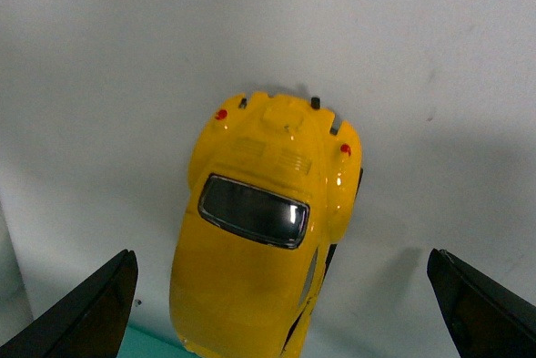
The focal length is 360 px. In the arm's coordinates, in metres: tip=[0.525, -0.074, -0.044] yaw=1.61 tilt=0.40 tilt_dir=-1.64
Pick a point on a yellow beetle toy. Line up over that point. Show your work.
Yellow beetle toy: at (263, 234)
Where the gripper would land: (276, 252)
Offset right in the image ≈ 0.001 m
Offset up in the image ≈ 0.017 m
Image right, in the arm's axes = (cos(yaw), sin(yaw)) = (cos(1.61), sin(1.61)) = (-0.039, 0.999)
Image up, in the arm's axes = (-sin(yaw), cos(yaw)) = (-0.999, -0.039)
Move = offset right × image right + offset up × image up = 0.001 × (-0.039, 0.999) + 0.017 × (-0.999, -0.039) = (-0.017, 0.000) m
New position = tip + move = (0.525, -0.074) + (-0.017, 0.000) = (0.508, -0.074) m
Distance to move = √((-0.017)² + 0.000²) = 0.017 m
Lined up to begin with (within 0.02 m)? 0.017 < 0.02, so yes
